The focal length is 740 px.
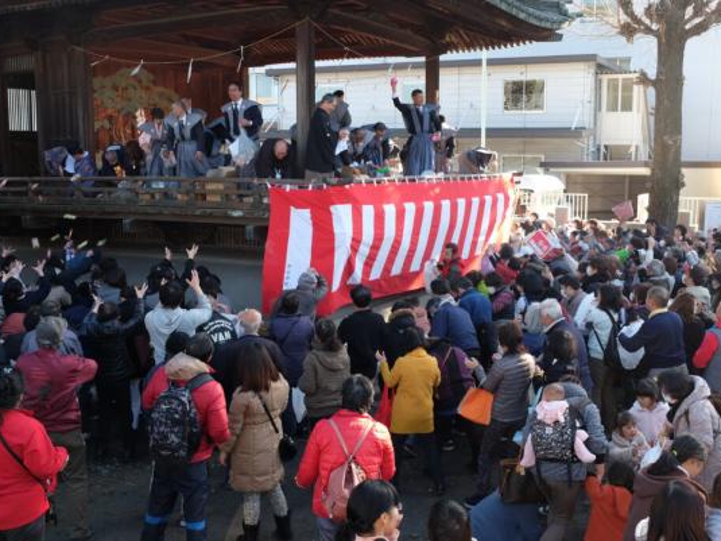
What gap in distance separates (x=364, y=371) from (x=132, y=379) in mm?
2058

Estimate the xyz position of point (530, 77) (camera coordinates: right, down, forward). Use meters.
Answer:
(6.34, -7.20, 27.88)

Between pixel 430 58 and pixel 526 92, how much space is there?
14811mm

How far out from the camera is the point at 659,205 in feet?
54.5

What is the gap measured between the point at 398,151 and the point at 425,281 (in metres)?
6.70

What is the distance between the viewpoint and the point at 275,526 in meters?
5.42

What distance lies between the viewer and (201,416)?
452cm

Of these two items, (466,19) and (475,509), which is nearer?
(475,509)

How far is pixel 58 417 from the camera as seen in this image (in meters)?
5.16

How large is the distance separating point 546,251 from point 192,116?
536 cm

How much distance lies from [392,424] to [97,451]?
294cm

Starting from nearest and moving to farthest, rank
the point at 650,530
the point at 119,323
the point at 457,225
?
the point at 650,530 → the point at 119,323 → the point at 457,225

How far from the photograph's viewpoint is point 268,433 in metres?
4.86

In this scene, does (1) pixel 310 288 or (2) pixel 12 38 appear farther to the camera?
(2) pixel 12 38

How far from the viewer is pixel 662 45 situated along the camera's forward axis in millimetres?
15611

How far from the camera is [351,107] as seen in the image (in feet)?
98.8

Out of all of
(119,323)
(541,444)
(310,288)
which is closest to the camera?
(541,444)

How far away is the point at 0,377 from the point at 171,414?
97 cm

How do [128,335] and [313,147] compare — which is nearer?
[128,335]

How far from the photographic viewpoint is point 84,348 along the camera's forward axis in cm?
623

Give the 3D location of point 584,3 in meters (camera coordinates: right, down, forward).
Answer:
(9.02, -10.76, 30.13)

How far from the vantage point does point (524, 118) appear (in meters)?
28.2

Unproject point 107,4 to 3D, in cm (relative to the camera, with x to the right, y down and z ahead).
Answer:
(-376, -394, 1096)
